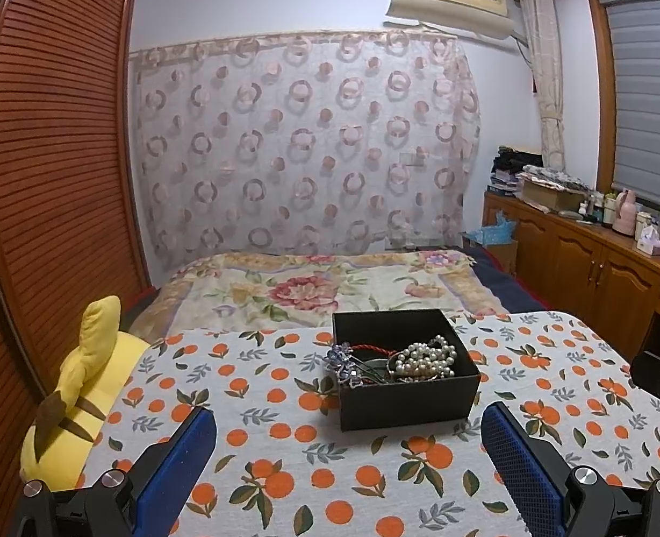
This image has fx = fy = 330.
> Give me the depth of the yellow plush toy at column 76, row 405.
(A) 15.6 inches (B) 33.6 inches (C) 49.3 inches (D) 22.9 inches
A
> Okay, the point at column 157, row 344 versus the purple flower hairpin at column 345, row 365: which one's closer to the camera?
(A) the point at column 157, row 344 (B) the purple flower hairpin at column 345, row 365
B
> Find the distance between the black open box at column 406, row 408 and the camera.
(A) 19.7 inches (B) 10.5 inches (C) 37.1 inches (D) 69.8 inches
B
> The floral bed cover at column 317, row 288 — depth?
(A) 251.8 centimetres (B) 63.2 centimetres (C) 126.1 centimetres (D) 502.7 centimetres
C
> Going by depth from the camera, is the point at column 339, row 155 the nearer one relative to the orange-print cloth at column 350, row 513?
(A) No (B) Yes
A
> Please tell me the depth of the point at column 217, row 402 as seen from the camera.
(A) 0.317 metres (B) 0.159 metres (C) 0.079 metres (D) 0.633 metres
A
